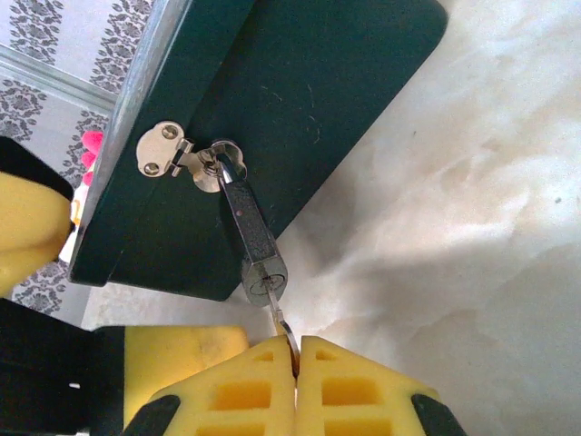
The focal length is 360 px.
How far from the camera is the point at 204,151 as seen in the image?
0.396 feet

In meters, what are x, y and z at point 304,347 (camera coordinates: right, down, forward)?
(0.003, 0.029, 0.083)

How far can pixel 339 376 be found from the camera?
7.1cm

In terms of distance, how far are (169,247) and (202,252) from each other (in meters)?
0.015

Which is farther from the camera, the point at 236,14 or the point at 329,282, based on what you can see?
the point at 329,282

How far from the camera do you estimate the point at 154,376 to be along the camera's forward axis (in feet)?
0.470

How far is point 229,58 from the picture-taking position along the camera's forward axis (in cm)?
10.4

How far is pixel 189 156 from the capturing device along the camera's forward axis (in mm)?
120

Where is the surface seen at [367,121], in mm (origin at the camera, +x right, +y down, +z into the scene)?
(29, -38, 134)

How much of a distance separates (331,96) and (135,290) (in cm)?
31.4

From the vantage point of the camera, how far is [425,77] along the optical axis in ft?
0.391

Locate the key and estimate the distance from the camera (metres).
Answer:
[280, 320], 0.097 metres

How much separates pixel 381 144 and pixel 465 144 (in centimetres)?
3.3

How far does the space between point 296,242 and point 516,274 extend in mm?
88

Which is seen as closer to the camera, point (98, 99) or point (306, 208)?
point (306, 208)

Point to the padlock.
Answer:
(252, 238)

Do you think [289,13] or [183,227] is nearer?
[289,13]

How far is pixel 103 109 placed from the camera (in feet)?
2.486

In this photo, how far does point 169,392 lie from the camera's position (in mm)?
65
